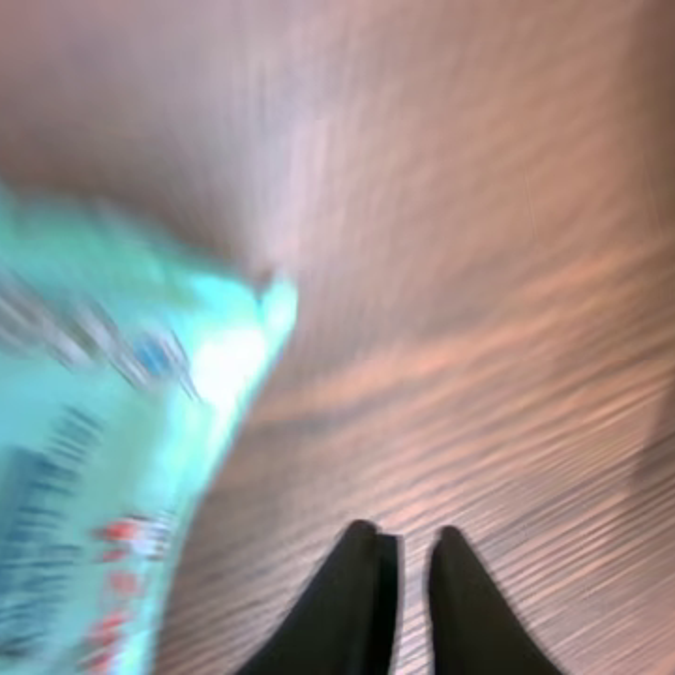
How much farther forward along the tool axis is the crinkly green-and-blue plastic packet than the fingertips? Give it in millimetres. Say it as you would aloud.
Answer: Forty-six millimetres
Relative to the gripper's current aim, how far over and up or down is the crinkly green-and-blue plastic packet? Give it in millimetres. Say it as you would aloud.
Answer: Left: sixty-six millimetres, then up: fourteen millimetres
